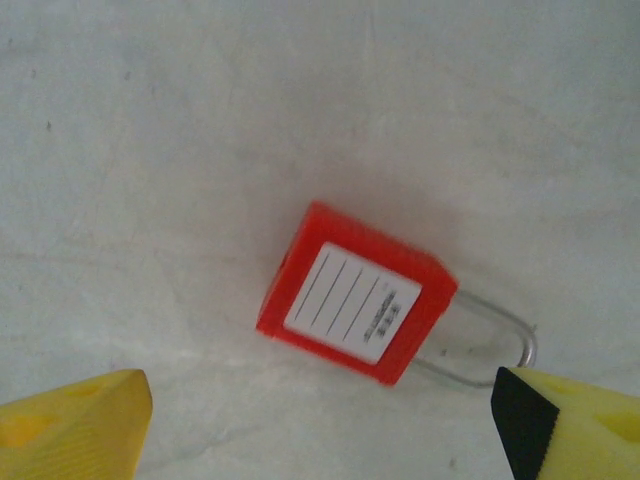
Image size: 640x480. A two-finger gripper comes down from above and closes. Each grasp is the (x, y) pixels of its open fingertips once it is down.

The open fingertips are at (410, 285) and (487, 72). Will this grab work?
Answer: No

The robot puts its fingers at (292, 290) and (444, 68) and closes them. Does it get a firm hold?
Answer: No

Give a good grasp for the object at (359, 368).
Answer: [[250, 239], [445, 326]]

